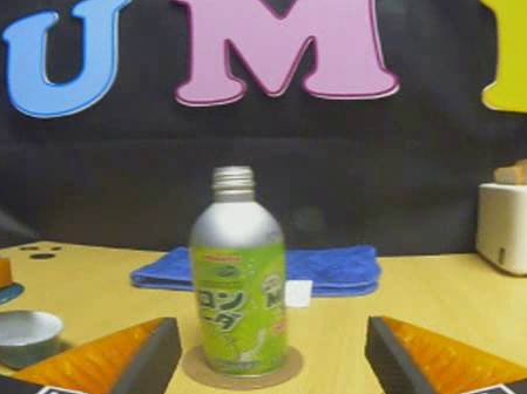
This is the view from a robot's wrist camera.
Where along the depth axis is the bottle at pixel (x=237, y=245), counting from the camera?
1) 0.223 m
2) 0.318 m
1
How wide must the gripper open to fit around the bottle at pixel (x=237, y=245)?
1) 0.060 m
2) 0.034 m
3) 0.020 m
1
